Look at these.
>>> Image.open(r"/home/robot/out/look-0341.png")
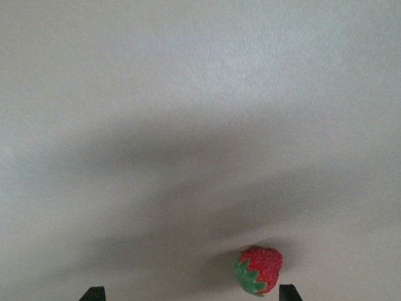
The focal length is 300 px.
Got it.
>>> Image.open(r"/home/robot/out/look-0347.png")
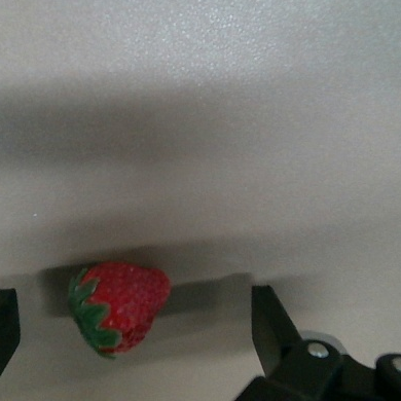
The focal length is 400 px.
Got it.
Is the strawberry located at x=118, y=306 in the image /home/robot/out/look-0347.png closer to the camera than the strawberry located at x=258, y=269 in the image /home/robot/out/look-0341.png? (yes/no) Yes
